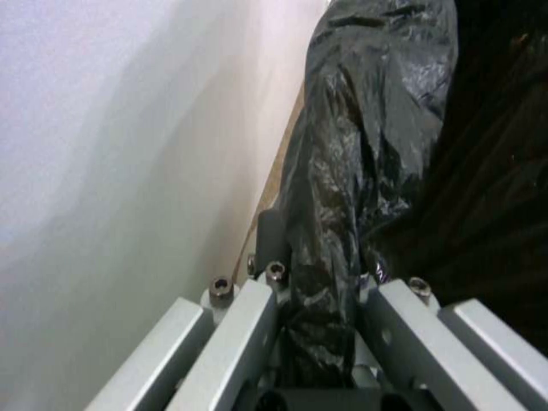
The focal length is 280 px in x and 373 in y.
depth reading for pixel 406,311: 0.08 metres
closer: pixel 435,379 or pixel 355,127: pixel 435,379
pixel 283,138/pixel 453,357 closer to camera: pixel 453,357
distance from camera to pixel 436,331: 0.07 metres
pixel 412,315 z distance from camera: 0.08 metres
